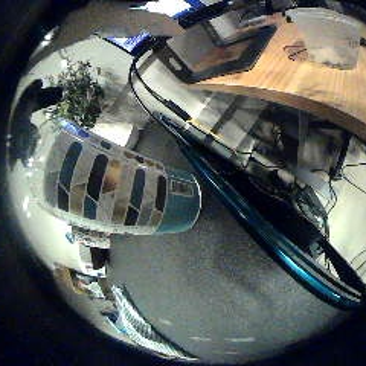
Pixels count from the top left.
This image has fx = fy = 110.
Q: Estimate the distance from the camera to pixel x=130, y=140.
A: Somewhere near 37.6 centimetres.
Q: If I'm looking through this camera, how far away is pixel x=196, y=104?
A: Somewhere near 48.6 centimetres.
Q: Estimate the camera's range to pixel x=202, y=211.
A: 11.9 centimetres, roughly.
Q: I'd like the distance from the camera to pixel x=157, y=150.
A: About 24.6 centimetres.
Q: What's the range from the camera to pixel x=252, y=70?
A: 10.4 centimetres, roughly.
Q: Estimate how far pixel x=157, y=150 lies from pixel x=196, y=104 in the physical scene.
A: About 41.3 centimetres.
